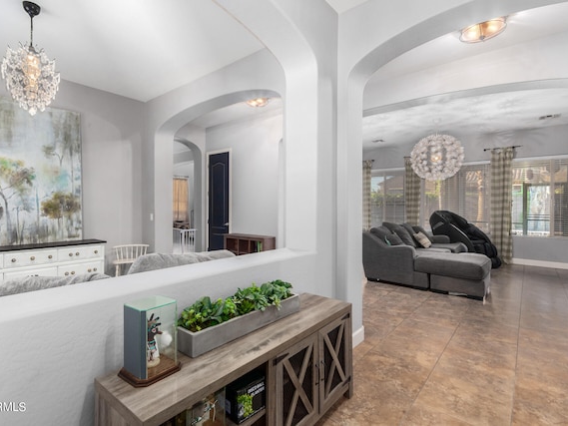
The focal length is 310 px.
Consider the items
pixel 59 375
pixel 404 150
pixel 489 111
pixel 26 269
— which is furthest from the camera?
pixel 404 150

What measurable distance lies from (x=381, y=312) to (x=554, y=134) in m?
5.83

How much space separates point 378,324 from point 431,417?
1411 millimetres

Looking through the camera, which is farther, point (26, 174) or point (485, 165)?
point (485, 165)

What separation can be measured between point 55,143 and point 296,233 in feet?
11.2

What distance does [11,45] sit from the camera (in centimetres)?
306

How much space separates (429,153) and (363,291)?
244 centimetres

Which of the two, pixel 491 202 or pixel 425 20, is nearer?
pixel 425 20

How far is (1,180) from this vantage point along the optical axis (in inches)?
132

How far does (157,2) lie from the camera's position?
7.87ft

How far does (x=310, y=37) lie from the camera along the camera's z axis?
2.33 metres

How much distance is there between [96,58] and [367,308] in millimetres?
4235

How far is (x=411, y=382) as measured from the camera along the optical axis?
7.13ft

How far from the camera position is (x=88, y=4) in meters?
2.42

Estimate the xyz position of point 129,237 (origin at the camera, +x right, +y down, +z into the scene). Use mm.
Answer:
(-2390, 386, 4652)

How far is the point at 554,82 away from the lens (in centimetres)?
309

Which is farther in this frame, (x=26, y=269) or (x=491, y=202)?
(x=491, y=202)

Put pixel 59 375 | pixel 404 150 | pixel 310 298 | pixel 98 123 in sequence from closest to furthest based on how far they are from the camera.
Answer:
pixel 59 375 → pixel 310 298 → pixel 98 123 → pixel 404 150

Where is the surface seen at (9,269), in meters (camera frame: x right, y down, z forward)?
(-2.84, 0.59, 3.08)

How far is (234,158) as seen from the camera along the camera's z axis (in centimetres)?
561

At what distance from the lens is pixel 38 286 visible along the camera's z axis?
1.25m

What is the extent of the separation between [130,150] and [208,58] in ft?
6.97

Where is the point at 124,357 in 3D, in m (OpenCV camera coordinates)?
(-0.59, 0.53, 1.10)
